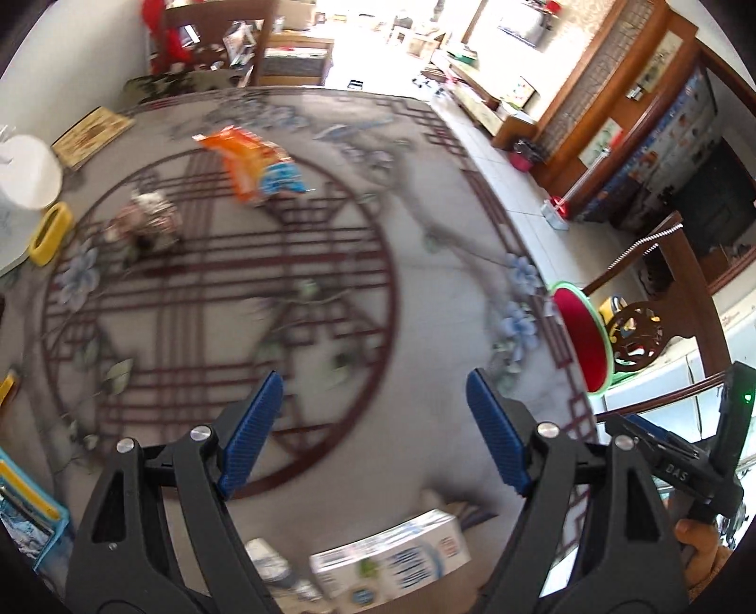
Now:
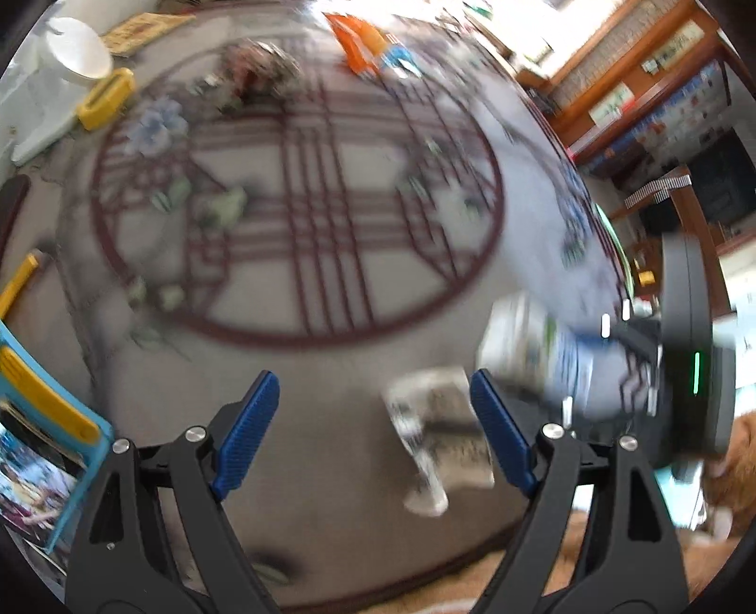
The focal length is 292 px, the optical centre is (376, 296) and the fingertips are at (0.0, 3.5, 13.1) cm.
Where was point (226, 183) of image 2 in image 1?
[118, 352]
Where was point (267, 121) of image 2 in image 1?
[153, 280]
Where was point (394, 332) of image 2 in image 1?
[238, 500]
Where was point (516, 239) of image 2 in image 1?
[402, 390]
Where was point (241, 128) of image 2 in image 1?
[133, 288]
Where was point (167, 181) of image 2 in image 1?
[85, 340]
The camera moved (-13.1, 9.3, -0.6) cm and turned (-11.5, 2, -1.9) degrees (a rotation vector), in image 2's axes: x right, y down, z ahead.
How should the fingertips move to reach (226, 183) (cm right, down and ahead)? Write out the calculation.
Same point in image 1: (118, 352)
Lens distortion: too large to triangulate
Depth by eye ≈ 19.0 cm
Right of the camera ≈ -11.5 cm
Down from the camera ≈ -8.7 cm
From the fingertips = (right, down, depth) - fingertips = (-11.5, -8.7, 19.0) - (0.0, 3.5, 13.1) = (-11.5, -12.2, 5.9) cm
Is that point where the fingertips would close? no
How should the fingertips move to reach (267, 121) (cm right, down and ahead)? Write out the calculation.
Same point in image 1: (153, 280)
Lens distortion: too large to triangulate
Depth by eye ≈ 21.8 cm
Right of the camera ≈ -10.0 cm
Down from the camera ≈ -16.0 cm
From the fingertips = (right, down, depth) - fingertips = (-10.0, -16.0, 21.8) - (0.0, 3.5, 13.1) = (-10.0, -19.5, 8.7) cm
Is that point where the fingertips would close? no
